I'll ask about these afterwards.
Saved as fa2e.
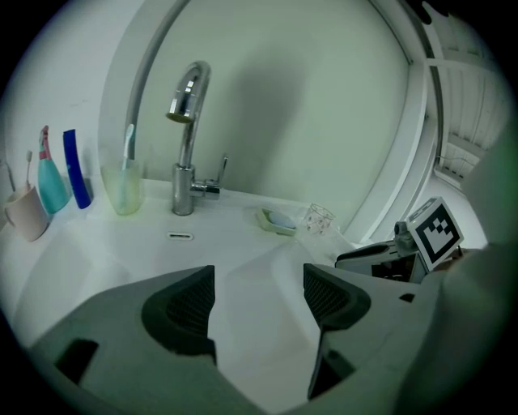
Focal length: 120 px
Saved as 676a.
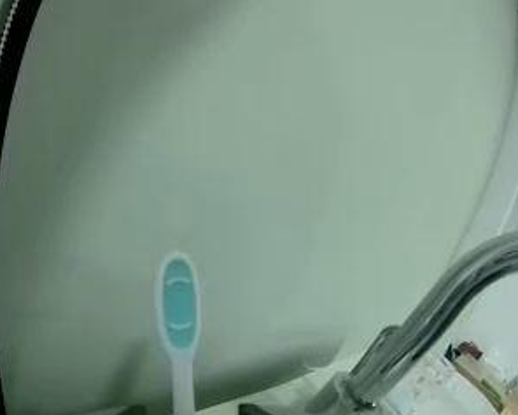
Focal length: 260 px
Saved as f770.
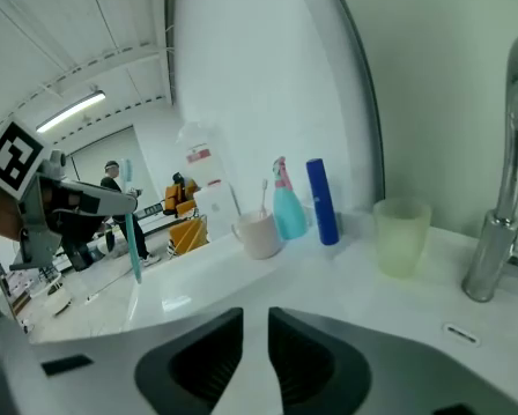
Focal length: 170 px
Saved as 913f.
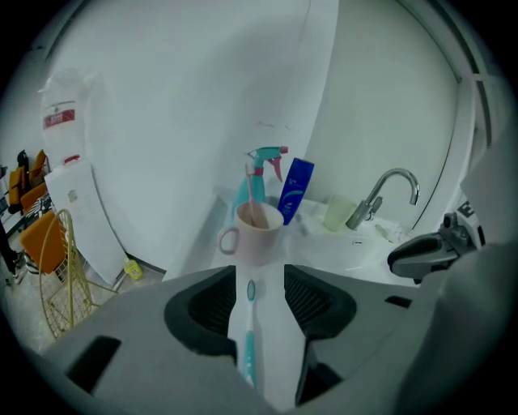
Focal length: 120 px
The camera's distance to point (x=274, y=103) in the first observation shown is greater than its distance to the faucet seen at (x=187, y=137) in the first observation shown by 18.1 cm.
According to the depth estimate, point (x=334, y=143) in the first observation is 50.6 cm from the camera.
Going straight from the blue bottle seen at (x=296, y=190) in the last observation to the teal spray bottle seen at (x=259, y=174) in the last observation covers 10.2 cm.
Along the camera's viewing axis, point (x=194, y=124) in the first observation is 16.8 cm out.
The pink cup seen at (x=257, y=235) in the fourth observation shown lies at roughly 17.2 cm from the camera.
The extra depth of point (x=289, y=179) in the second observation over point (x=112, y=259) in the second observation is 6.7 cm.
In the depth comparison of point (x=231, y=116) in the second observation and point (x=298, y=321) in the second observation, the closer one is point (x=231, y=116) in the second observation.
